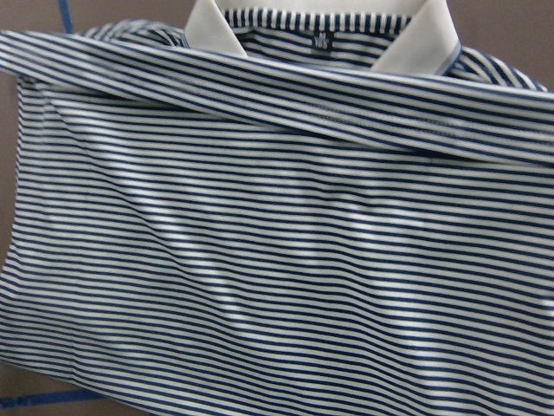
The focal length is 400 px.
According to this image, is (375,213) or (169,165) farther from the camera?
(169,165)

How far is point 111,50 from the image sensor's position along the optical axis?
293 mm

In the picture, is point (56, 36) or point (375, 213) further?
point (56, 36)

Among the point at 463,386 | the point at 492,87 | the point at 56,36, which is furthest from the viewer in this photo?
the point at 56,36

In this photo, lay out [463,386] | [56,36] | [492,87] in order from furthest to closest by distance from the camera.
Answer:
[56,36]
[463,386]
[492,87]

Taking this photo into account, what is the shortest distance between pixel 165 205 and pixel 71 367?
164 millimetres

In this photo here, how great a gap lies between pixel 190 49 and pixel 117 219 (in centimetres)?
14.1

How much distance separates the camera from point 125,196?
12.08 inches

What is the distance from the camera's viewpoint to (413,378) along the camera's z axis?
0.28 m

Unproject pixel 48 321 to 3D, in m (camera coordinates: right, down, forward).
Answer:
(-0.191, 0.096, 0.332)

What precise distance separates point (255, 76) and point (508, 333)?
0.799 feet

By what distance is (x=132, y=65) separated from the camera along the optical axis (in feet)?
0.96

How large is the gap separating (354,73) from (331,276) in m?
0.14

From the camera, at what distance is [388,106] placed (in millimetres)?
267

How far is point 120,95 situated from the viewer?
0.30m

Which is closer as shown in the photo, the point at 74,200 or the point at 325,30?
the point at 325,30

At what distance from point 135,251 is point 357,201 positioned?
0.576 ft

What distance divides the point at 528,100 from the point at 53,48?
1.099 feet

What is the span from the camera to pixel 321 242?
28.6 centimetres

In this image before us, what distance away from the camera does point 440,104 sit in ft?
0.85

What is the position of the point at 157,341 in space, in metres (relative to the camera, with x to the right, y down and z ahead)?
(-0.096, 0.108, 0.319)

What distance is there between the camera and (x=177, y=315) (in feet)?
1.03

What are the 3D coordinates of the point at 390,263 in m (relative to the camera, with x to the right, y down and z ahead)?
(0.078, 0.039, 0.277)
